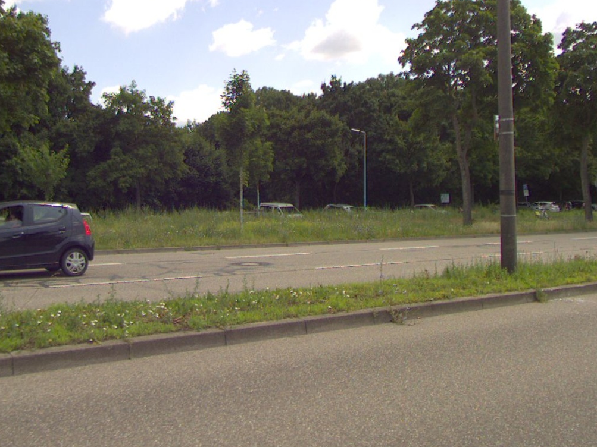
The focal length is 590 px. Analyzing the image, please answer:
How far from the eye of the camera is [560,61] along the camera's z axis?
3735 centimetres

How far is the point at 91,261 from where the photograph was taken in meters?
11.2

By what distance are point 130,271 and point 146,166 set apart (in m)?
28.4

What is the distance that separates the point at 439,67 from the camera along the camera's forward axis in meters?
32.0

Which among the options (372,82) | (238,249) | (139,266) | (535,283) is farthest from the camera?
(372,82)

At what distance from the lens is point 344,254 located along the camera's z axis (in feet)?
52.5

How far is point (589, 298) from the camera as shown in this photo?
9.15m

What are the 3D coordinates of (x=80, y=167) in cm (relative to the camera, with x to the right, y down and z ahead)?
(-1556, -378, 3998)

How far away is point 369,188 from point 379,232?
4022cm

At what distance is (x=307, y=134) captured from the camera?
4591 cm

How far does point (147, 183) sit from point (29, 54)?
3092 centimetres

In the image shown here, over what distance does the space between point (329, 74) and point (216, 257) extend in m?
47.5

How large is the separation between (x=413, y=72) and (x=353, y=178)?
92.1 ft

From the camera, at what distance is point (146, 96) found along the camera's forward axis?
3889 centimetres

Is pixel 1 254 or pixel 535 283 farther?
pixel 1 254

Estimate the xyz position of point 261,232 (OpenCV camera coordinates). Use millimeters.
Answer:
(-1475, 332, 22663)

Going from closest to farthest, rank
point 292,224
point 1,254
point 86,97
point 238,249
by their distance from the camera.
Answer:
1. point 1,254
2. point 238,249
3. point 292,224
4. point 86,97

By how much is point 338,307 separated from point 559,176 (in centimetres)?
7916

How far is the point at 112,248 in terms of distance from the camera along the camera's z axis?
1147 centimetres

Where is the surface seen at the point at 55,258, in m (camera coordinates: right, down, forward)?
(-4.66, 0.67, 10.71)

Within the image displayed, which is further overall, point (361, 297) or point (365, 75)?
point (365, 75)

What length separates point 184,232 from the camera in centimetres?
2010

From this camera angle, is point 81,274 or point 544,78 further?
point 544,78
